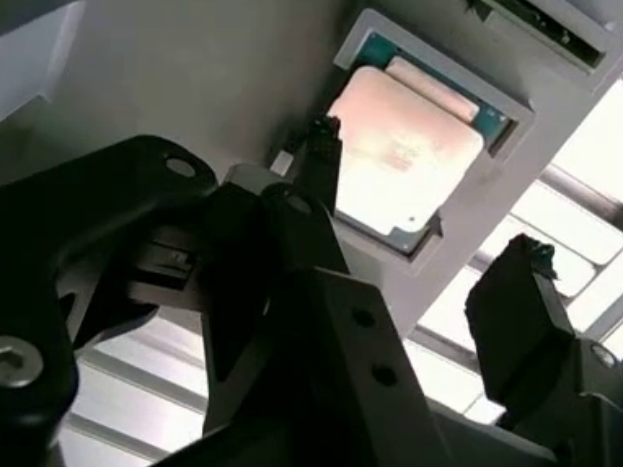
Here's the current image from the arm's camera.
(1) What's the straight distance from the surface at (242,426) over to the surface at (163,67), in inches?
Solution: 5.7
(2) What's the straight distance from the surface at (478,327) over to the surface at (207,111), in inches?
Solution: 4.2
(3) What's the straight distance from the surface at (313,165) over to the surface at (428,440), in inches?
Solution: 2.8
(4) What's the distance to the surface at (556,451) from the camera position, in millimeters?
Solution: 92
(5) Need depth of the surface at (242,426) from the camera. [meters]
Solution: 0.075
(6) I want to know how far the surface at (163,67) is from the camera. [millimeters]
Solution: 196
